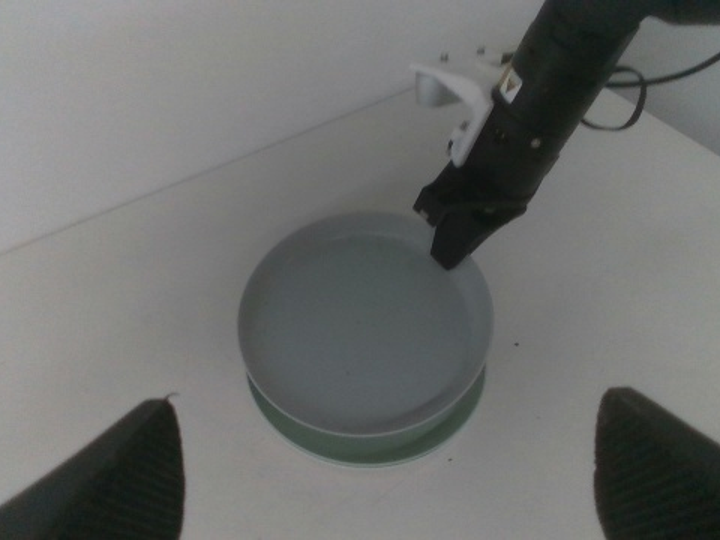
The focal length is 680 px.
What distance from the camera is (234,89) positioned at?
0.670 metres

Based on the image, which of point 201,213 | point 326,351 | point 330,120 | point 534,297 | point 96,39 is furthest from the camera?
point 330,120

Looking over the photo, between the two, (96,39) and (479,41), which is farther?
(479,41)

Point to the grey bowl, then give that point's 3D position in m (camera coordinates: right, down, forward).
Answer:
(366, 314), at (0.005, 0.034, 0.519)

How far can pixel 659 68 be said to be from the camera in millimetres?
906

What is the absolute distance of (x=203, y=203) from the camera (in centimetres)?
69.7

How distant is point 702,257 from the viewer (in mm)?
644

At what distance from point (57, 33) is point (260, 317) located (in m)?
0.271

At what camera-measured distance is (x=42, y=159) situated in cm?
59.0

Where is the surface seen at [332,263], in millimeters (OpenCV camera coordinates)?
(-22, -5, 546)

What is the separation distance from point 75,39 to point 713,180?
632mm

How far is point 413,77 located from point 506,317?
1.190ft

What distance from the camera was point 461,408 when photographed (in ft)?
1.708

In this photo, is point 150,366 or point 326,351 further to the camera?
point 150,366

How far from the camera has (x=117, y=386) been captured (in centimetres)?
54.2

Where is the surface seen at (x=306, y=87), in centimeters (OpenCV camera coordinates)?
(-5.7, -19.5, 72.7)

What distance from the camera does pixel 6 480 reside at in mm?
486

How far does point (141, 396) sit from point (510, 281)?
1.093 ft
